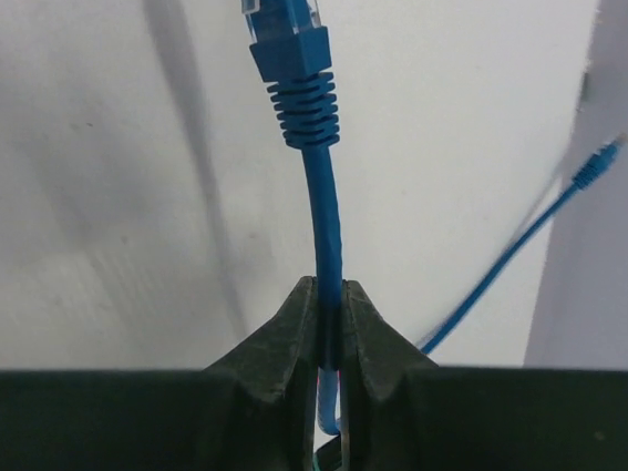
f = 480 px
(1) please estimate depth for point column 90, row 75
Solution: approx. 0.121 metres
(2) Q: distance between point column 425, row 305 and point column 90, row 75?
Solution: approx. 0.218 metres
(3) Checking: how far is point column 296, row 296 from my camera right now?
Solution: approx. 0.123 metres
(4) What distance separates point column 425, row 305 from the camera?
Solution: approx. 0.282 metres
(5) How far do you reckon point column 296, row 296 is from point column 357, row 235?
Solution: approx. 0.095 metres
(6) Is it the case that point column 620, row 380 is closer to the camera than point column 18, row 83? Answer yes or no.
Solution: yes
